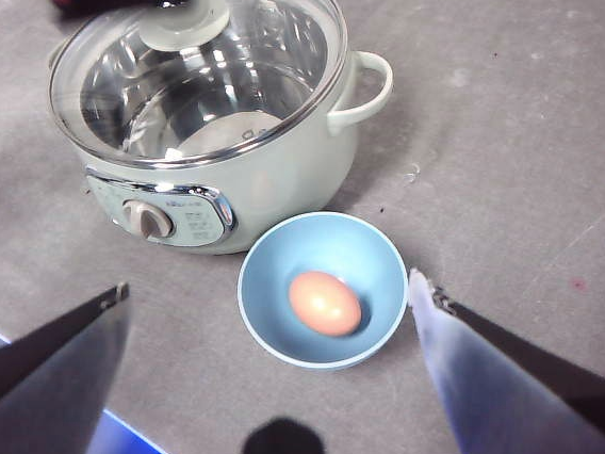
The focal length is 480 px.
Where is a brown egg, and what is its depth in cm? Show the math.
Location: (325, 305)
Opposite edges: (297, 276), (352, 331)
Span in pixels = √((352 - 297)² + (331 - 276)²) = 78 px
True span ≈ 5.7 cm
Depth = focal length · true span / span in pixels = 480 · 5.7 / 78 = 35.1 cm
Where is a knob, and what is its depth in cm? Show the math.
Location: (147, 220)
Opposite edges: (128, 219), (169, 219)
Span in pixels = 169 - 128 = 41 px
True span ≈ 3.0 cm
Depth = focal length · true span / span in pixels = 480 · 3.0 / 41 = 35.1 cm
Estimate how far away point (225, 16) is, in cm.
36.0
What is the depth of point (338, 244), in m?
0.387
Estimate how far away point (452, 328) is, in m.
0.088
